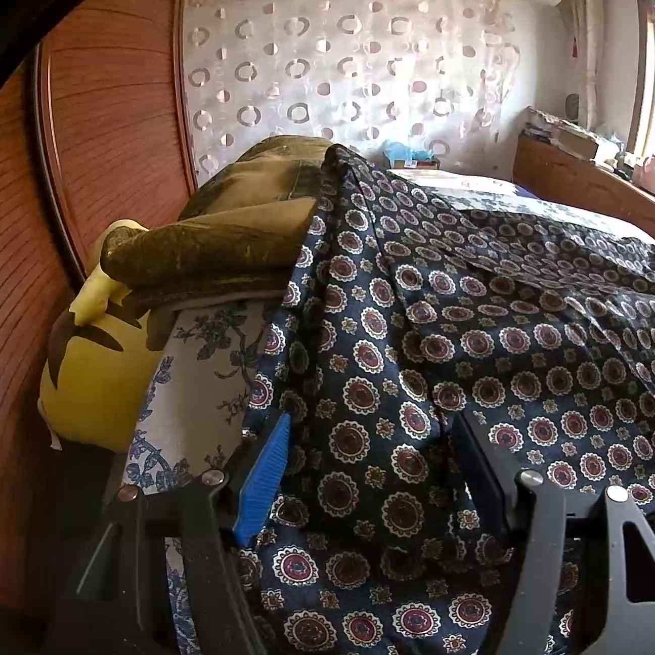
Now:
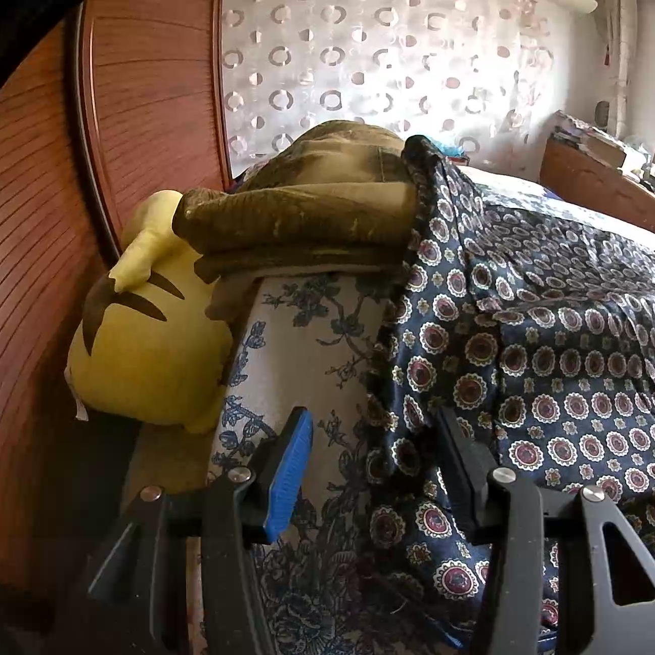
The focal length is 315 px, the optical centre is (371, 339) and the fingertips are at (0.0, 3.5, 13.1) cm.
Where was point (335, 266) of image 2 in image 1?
[241, 294]
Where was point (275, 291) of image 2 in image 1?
[187, 324]
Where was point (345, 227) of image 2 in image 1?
[239, 254]
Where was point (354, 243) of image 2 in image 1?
[254, 269]
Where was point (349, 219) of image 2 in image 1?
[242, 246]
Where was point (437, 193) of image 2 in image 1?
[344, 205]
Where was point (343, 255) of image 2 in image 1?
[245, 283]
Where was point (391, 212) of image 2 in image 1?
[284, 233]
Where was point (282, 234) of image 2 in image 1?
[185, 267]
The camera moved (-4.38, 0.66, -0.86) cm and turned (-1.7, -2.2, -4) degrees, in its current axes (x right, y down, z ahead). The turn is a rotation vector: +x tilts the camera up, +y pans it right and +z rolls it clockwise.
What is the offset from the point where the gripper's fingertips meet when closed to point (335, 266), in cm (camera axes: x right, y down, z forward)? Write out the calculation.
Match in image 1: (241, 294)
Lens distortion: too large to triangulate
Estimated depth ≈ 17.4 cm
Right of the camera ≈ -2.0 cm
Down from the camera ≈ -4.2 cm
Offset = (right, down, depth) - fingertips = (-2.0, -4.2, 17.4) - (0.0, 3.5, 13.1) = (-2.0, -7.7, 4.3) cm
Would the fingertips close on that exact spot? no
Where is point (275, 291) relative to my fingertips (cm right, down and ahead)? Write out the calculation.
Match in image 1: (187, 324)
Lens distortion: too large to triangulate
Estimated depth ≈ 16.9 cm
Right of the camera ≈ -5.3 cm
Down from the camera ≈ -2.7 cm
Offset = (right, down, depth) - fingertips = (-5.3, -2.7, 16.9) - (0.0, 3.5, 13.1) = (-5.3, -6.2, 3.8) cm
Would the fingertips close on that exact spot? no
